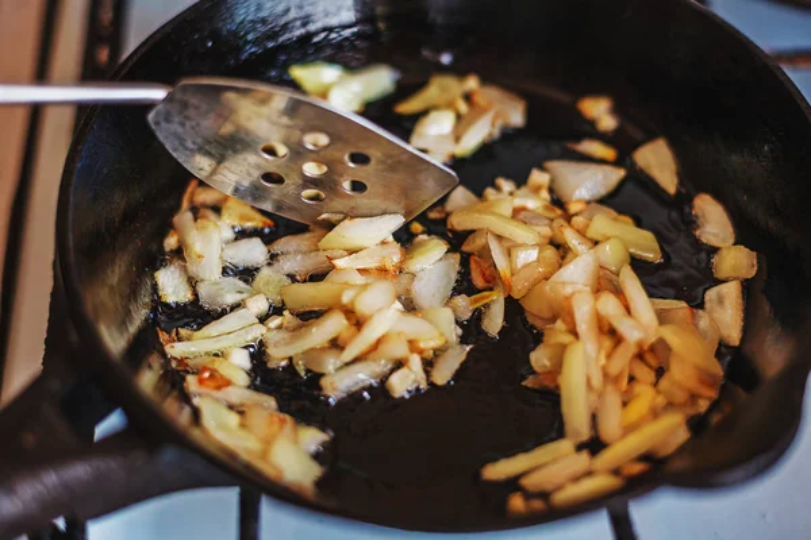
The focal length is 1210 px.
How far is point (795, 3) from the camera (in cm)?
46.4
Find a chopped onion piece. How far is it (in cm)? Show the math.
Location: (588, 334)
Edge pixels: (581, 290), (598, 390)
Span in the image = sqrt((598 - 581)^2 + (390 - 290)^2) = 101 px
Real span ≈ 3.0 cm
Depth = focal length * real span / span in the image = 1210 * 3.0 / 101 = 35.9 cm
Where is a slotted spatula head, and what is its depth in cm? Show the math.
Location: (292, 151)
Edge pixels: (152, 111), (446, 192)
Span in the image = sqrt((446 - 152)^2 + (192 - 111)^2) = 305 px
Real span ≈ 9.4 cm
Depth = focal length * real span / span in the image = 1210 * 9.4 / 305 = 37.3 cm
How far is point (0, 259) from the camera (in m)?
0.41
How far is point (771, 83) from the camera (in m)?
0.40
